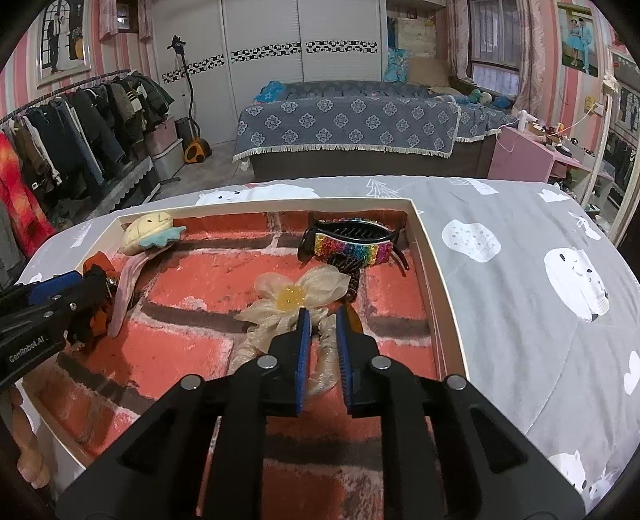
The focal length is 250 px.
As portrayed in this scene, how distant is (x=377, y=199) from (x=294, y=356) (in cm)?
15.2

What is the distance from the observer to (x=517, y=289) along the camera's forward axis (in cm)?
14.9

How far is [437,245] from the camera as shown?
0.641ft

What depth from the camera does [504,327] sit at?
129 millimetres

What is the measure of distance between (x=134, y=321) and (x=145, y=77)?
2523 millimetres

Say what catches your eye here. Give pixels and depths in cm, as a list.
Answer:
- grey bear-print cover (520,280): 15.4 cm
- cream flower scrunchie (296,296): 13.4 cm

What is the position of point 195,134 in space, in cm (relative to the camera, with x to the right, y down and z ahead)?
(-153.9, -149.0, 252.9)

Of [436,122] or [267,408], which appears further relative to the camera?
[436,122]

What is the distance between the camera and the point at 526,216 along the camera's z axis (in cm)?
21.5

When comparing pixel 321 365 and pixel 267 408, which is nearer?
pixel 267 408

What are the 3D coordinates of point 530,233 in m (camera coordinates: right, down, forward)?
(0.228, -0.023, 0.194)

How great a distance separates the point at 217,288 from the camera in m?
0.18

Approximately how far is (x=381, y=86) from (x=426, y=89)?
0.60 m

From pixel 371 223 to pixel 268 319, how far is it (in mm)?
111

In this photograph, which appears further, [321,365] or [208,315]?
[208,315]

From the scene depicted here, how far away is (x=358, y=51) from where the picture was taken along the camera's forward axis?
2.29m

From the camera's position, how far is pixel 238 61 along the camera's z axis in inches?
88.74

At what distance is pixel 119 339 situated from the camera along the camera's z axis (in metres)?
0.14
